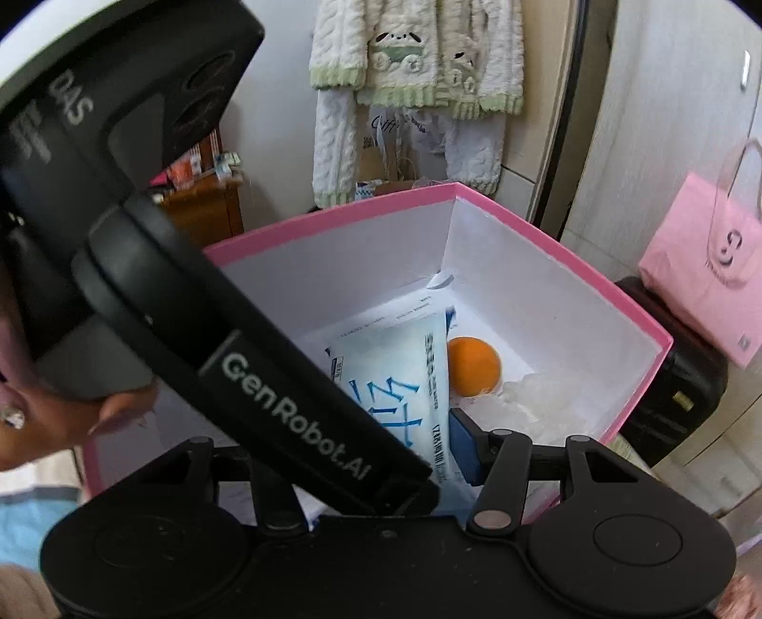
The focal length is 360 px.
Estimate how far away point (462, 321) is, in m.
0.307
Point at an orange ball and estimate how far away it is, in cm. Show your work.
Pixel: (472, 360)
Edges: (473, 337), (475, 394)
Apparent size = sqrt((475 - 473)^2 + (394 - 337)^2) = 57 px
Real size: about 4.1 cm
Distance = focal length * real size / apparent size = 360 * 4.1 / 57 = 25.9 cm
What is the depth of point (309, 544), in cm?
5.1
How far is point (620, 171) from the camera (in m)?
0.620
